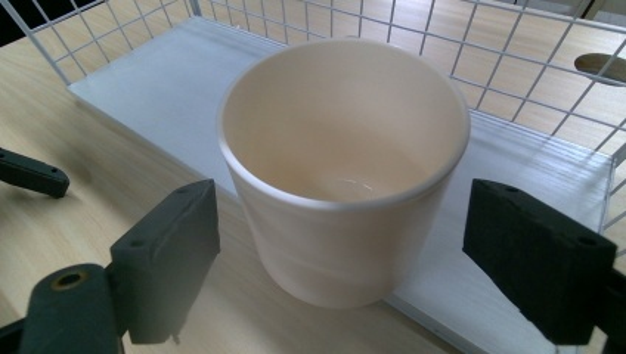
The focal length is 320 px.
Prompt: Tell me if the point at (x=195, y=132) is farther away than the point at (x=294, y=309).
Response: yes

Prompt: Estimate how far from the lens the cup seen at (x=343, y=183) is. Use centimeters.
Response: 18.7 cm

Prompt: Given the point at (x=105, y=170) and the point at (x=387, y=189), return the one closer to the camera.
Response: the point at (x=387, y=189)

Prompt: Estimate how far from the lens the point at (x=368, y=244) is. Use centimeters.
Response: 10.2 cm

